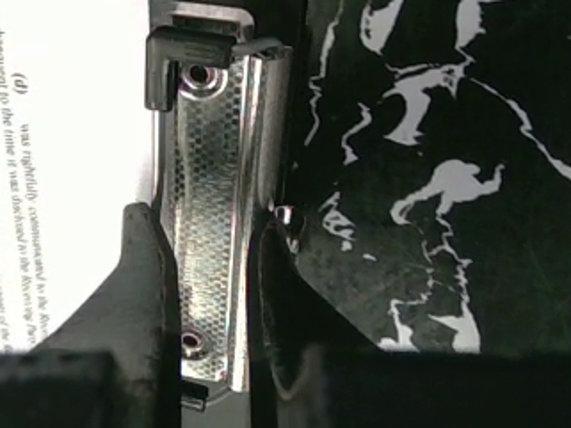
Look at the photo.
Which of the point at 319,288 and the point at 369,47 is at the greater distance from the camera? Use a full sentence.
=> Between the point at 319,288 and the point at 369,47, the object deeper in the scene is the point at 319,288.
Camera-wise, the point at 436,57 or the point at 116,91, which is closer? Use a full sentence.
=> Comparing the point at 436,57 with the point at 116,91, the nearer to the camera is the point at 436,57.
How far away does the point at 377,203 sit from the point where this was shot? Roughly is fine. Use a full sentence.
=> By my estimate, the point at 377,203 is 6 inches from the camera.
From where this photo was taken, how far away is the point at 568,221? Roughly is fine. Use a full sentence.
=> Looking through the camera, the point at 568,221 is about 5 inches away.
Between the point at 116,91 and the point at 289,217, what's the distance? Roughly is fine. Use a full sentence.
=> The point at 289,217 lies at a distance from the point at 116,91 of about 2 inches.
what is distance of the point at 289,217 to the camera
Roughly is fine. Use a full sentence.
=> The distance between the lens and the point at 289,217 is 6 inches.
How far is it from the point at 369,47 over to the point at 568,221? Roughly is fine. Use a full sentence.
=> The point at 369,47 and the point at 568,221 sit about 2 inches from each other.
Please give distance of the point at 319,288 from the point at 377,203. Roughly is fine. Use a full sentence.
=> distance from the point at 319,288 to the point at 377,203 is roughly 1 inch
